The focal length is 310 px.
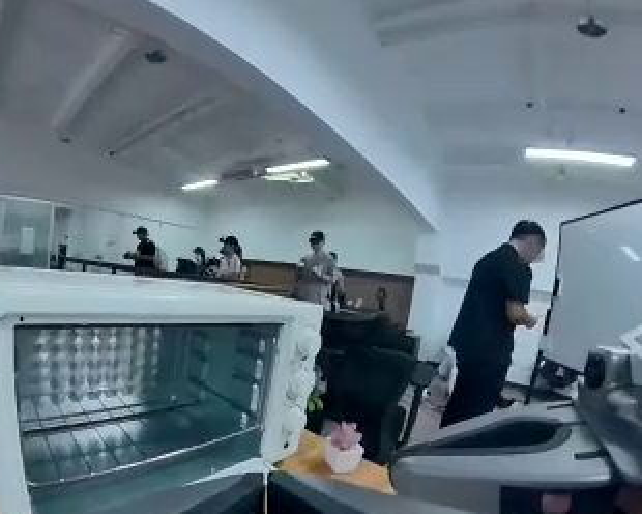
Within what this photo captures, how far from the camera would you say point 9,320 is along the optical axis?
15.0 cm

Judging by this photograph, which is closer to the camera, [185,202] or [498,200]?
[498,200]

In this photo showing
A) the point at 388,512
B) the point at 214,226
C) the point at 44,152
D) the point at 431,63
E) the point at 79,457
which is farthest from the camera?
the point at 214,226

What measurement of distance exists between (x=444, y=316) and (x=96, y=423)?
16.246ft

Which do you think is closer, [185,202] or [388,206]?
[388,206]

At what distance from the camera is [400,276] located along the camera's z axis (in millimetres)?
5106

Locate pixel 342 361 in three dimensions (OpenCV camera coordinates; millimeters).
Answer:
(75, 327, 955)

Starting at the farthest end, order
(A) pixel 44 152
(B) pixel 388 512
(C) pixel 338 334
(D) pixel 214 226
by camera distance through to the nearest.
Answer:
(D) pixel 214 226, (A) pixel 44 152, (C) pixel 338 334, (B) pixel 388 512

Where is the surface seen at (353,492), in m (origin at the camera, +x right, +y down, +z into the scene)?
(0.012, 0.070, 0.078)

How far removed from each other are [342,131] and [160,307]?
2.379 meters

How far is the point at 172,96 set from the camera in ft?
12.273

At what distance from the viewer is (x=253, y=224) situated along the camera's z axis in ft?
19.478

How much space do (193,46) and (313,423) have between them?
71.15 inches

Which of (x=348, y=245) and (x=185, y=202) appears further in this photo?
(x=185, y=202)

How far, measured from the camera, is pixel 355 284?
539.6 centimetres

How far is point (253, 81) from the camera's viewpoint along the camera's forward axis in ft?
5.608

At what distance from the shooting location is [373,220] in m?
5.322

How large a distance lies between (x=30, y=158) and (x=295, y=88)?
4.874 m

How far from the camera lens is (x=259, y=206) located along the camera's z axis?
600.7 cm

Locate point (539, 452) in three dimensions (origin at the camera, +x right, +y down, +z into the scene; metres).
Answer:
(0.093, 0.073, 0.102)

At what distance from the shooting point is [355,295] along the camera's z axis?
5392 mm

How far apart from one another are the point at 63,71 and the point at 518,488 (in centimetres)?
480.5

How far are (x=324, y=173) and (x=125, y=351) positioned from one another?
5.211 metres
